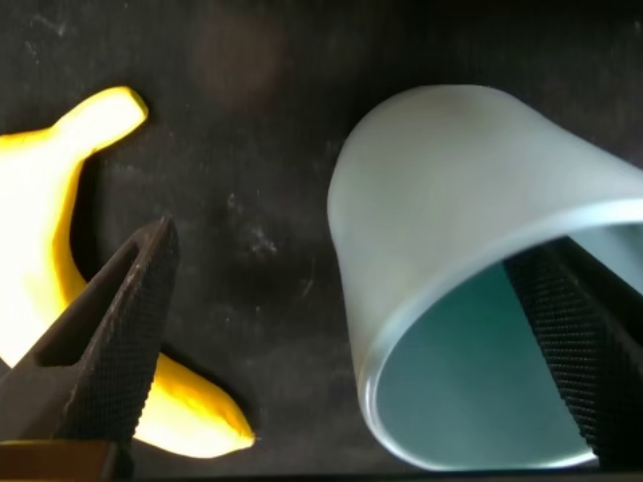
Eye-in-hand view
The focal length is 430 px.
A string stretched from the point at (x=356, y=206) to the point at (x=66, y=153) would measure 9 centimeters.
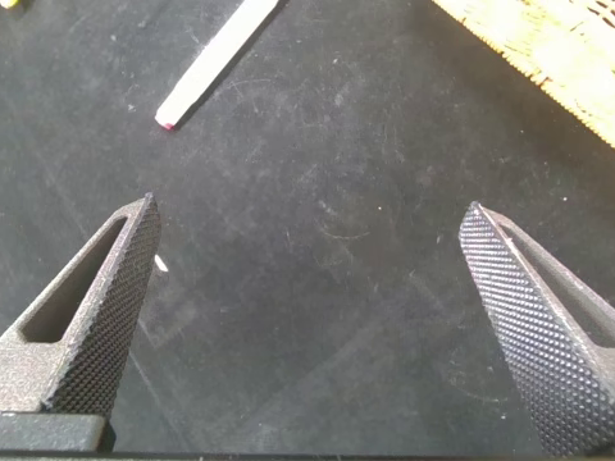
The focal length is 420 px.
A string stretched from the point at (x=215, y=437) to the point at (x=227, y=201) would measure 17 centimeters.
